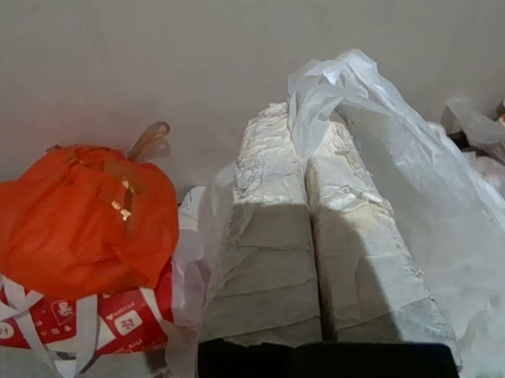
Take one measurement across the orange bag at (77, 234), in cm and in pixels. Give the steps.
Real span: about 19.5 cm
Edges: (64, 147), (87, 295)
Span in pixels = sqrt((87 - 64)^2 + (295 - 147)^2) = 150 px
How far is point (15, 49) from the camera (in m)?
0.550
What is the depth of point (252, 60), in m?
0.662
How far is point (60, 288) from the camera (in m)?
0.540
